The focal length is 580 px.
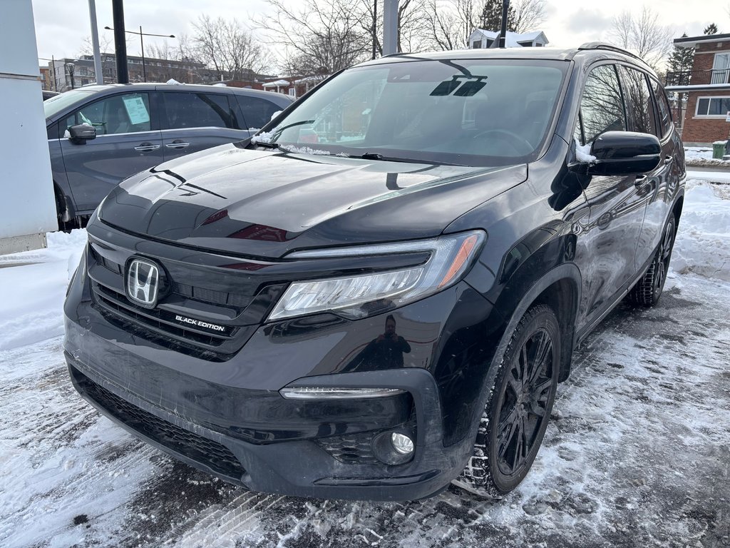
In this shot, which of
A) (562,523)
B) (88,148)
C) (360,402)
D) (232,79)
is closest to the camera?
(360,402)

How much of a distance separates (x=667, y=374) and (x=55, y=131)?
6.25 metres

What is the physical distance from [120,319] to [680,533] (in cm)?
221

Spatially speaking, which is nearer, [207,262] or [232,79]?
[207,262]

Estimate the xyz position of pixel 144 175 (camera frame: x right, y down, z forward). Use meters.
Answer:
(-0.99, -0.44, 2.60)

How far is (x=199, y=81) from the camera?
186 ft

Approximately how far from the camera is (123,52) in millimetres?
11812

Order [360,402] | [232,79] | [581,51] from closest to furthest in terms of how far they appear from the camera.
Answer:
[360,402]
[581,51]
[232,79]

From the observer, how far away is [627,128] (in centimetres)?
345

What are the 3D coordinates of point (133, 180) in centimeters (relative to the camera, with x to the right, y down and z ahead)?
(-101, -41, 254)

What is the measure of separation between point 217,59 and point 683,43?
3996 cm

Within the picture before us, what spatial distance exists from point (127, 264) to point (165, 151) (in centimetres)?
532

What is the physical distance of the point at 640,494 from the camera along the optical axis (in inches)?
94.8

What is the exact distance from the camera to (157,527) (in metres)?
2.12

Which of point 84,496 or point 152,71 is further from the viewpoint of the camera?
point 152,71

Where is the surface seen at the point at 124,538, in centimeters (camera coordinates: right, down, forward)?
(-85, 94, 206)

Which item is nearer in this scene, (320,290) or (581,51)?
(320,290)

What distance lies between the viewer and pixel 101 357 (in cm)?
209

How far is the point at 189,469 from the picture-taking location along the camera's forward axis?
2.46 meters

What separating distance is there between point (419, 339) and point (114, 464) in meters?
1.59

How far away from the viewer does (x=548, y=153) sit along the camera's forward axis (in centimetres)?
248

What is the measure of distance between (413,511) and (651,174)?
8.67 feet

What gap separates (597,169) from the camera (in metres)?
2.56
